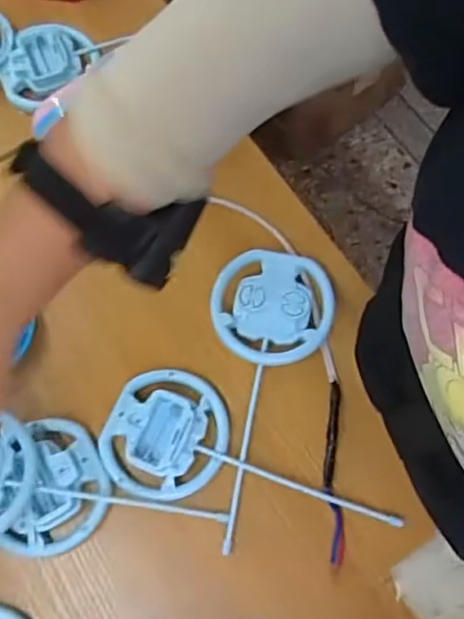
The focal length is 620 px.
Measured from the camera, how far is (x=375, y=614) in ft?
1.561

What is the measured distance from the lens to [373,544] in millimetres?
485

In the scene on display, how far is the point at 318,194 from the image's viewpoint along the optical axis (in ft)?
4.546

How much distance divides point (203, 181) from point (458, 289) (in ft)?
0.579

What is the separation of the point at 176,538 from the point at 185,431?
8.6cm

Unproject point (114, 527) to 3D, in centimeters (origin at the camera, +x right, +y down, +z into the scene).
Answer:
(-9.2, 17.3, 50.2)

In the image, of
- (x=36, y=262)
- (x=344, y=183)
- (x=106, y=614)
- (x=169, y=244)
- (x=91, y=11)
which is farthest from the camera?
(x=344, y=183)

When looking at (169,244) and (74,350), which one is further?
(74,350)

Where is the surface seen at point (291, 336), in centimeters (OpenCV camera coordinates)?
(5.1, 2.3, 52.6)

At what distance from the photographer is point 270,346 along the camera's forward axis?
0.530 metres

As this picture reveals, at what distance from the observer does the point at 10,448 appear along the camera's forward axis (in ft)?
1.614

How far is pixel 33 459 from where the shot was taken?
497 mm

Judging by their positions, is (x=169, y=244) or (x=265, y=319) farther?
(x=265, y=319)

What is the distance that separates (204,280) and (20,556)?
0.266 metres

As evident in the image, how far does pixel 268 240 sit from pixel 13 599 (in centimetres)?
35.7

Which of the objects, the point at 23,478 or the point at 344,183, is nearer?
the point at 23,478

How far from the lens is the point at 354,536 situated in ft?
1.599

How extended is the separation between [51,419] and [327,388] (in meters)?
0.230

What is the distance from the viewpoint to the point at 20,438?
1.648 feet

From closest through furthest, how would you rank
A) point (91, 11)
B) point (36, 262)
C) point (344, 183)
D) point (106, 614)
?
1. point (36, 262)
2. point (106, 614)
3. point (91, 11)
4. point (344, 183)

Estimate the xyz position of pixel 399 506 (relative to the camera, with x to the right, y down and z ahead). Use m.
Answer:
(0.133, 0.155, 0.485)

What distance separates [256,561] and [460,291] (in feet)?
1.180

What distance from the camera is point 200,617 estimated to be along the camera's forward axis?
49.2cm
